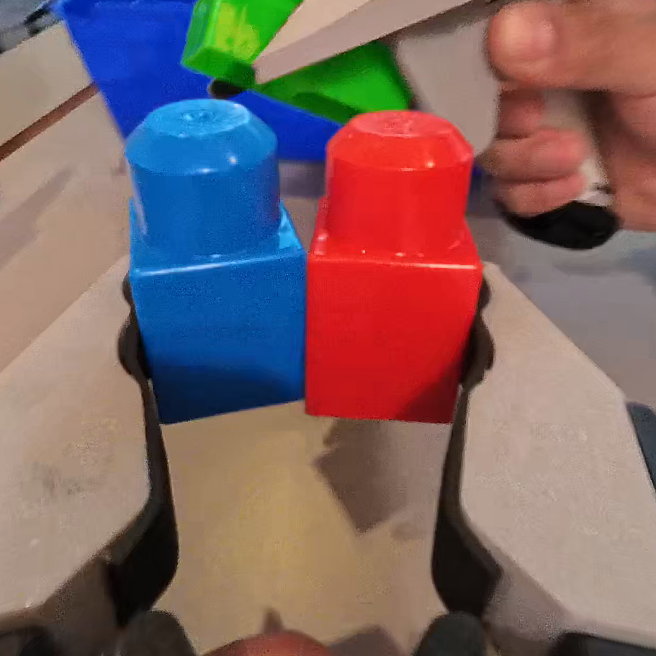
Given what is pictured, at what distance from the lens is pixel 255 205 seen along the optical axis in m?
0.100

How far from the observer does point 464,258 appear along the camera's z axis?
0.343 feet

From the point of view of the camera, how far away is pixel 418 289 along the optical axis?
105mm

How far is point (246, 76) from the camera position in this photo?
0.511ft

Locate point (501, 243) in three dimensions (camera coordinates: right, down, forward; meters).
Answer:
(0.094, -0.048, 0.319)

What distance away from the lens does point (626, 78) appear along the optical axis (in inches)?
7.12

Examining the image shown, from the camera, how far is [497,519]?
2.87 inches

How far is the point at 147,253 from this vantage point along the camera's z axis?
0.103 m

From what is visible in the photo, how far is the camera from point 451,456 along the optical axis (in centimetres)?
8.1

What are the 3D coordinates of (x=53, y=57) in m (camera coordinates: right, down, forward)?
(-0.280, -0.279, 0.574)

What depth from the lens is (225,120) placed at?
9.8 centimetres
